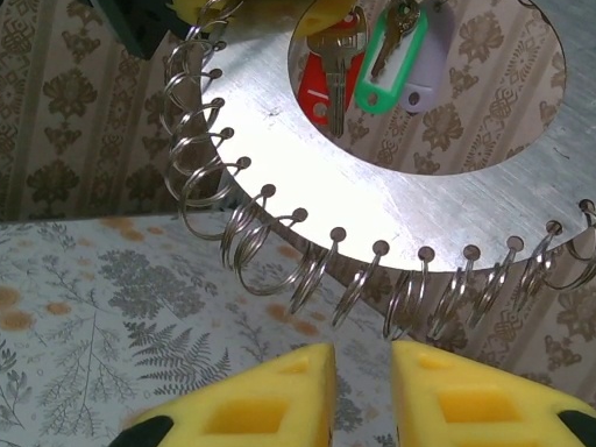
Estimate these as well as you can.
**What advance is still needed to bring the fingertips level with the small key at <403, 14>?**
0.126 metres

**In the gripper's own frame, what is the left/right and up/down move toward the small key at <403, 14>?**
right by 0.018 metres, up by 0.058 metres

